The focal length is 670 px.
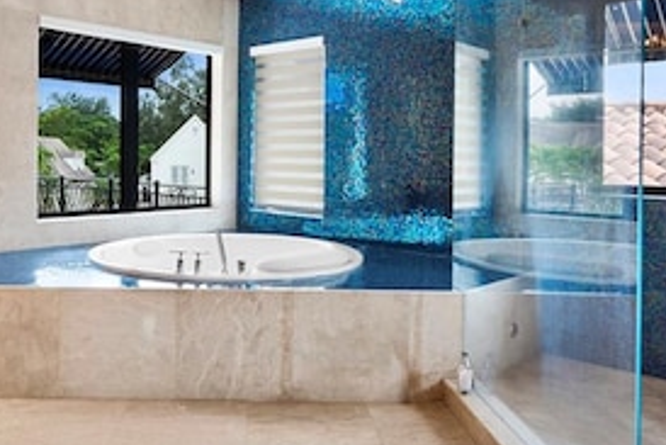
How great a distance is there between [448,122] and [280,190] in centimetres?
163

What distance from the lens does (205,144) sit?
581cm

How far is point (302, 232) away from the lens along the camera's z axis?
18.2 ft

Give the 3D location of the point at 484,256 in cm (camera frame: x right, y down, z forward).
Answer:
(74, 16, 352)

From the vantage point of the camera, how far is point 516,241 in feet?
10.4

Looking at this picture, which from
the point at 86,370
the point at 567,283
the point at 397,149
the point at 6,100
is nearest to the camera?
the point at 567,283

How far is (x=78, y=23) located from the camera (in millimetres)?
4630

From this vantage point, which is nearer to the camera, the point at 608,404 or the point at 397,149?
the point at 608,404

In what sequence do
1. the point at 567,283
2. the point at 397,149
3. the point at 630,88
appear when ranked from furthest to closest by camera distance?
the point at 397,149 → the point at 567,283 → the point at 630,88

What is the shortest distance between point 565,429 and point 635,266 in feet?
2.66

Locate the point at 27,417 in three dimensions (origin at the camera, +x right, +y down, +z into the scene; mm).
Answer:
(-1413, 890, 2975)

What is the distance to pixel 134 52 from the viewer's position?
5.16 meters

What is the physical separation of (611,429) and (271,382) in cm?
160

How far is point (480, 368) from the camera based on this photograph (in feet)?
10.8

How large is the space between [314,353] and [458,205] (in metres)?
1.38

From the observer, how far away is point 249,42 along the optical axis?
5.77 metres

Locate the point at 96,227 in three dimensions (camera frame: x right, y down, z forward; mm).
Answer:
(-1810, 31, 4900)

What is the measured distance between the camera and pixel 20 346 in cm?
321

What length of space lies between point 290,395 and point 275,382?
9 cm

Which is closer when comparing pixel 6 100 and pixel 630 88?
pixel 630 88

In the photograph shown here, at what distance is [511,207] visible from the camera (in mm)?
3183

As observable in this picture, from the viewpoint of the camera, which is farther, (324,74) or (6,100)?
(324,74)

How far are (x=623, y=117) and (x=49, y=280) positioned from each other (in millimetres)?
2758
